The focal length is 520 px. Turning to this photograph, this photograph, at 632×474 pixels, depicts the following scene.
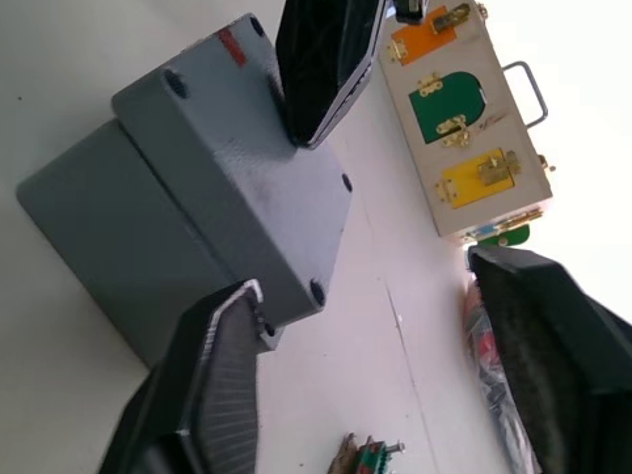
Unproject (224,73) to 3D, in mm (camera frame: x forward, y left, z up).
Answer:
(133, 24, 42)

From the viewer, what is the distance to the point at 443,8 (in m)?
0.648

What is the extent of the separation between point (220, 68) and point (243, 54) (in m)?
0.020

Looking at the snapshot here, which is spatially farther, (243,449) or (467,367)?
(467,367)

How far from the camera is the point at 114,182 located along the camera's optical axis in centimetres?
11.3

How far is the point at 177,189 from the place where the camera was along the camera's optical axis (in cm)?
11.4

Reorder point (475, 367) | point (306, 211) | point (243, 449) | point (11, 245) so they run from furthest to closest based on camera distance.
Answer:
point (475, 367), point (306, 211), point (11, 245), point (243, 449)

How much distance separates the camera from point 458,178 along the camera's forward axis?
60.5 cm

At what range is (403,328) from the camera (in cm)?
37.3

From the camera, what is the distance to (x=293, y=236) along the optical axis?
12.9 centimetres

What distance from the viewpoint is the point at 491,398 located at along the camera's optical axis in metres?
0.512

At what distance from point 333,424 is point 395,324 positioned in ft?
0.484

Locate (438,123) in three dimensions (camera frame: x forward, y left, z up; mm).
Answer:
(623, -146, 135)

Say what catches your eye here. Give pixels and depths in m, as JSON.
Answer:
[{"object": "box", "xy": [123, 245], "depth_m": 0.119}]

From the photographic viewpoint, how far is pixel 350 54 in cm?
14.8

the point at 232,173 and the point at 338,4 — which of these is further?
the point at 338,4

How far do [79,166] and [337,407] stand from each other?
0.159 m

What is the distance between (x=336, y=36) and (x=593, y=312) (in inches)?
4.16
